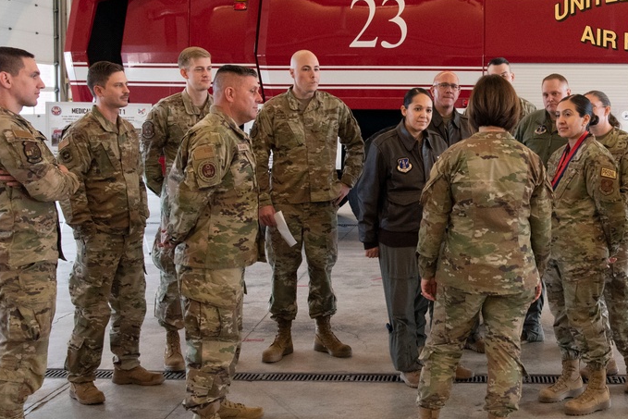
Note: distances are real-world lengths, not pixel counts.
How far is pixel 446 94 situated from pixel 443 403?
201 cm

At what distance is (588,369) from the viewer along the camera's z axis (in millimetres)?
4137

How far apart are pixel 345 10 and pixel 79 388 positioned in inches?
193

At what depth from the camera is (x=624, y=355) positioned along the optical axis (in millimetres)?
4340

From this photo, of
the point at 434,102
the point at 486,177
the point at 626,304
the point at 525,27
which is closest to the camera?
the point at 486,177

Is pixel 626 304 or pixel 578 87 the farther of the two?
pixel 578 87

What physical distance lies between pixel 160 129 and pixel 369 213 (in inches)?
58.2

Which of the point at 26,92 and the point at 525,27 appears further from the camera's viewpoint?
the point at 525,27

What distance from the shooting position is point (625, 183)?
162 inches

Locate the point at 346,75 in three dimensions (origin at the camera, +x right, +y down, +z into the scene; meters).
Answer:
(0.33, -1.36, 7.94)

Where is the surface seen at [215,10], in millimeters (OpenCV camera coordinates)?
(-1001, -2014, 7971)

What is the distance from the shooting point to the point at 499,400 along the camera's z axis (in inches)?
134

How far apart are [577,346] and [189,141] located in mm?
2289

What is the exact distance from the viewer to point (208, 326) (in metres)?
3.63

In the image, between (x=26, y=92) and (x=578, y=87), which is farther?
(x=578, y=87)

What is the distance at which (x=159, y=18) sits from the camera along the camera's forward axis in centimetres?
806

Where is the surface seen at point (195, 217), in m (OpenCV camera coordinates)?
(-0.54, 0.04, 3.61)

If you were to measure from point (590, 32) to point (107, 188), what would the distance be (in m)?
5.47

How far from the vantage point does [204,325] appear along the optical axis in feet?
11.9

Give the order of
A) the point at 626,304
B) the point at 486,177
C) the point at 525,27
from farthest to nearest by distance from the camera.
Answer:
the point at 525,27 → the point at 626,304 → the point at 486,177

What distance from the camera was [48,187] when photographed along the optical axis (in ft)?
11.4

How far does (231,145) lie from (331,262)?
5.36ft

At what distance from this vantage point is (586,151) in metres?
4.01
